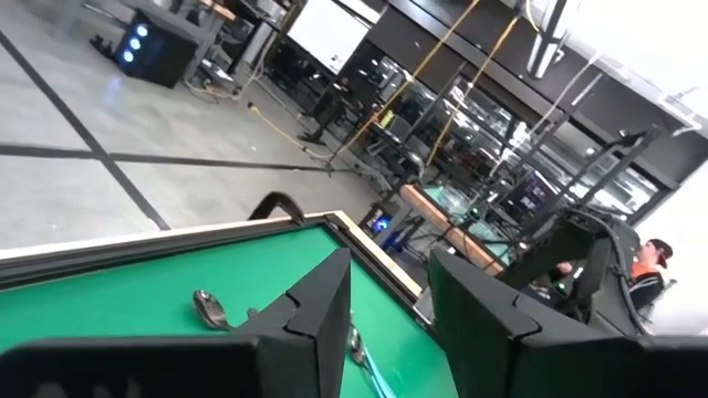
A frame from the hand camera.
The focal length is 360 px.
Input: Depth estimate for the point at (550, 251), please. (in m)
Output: 0.603 metres
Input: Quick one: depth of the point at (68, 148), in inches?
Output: 66.8 inches
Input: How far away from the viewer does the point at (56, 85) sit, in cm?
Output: 202.9 centimetres
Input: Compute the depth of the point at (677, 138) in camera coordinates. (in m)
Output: 4.042 metres
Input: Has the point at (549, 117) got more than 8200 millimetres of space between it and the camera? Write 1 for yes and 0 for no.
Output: 0
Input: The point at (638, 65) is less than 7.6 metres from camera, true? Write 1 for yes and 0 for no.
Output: 1
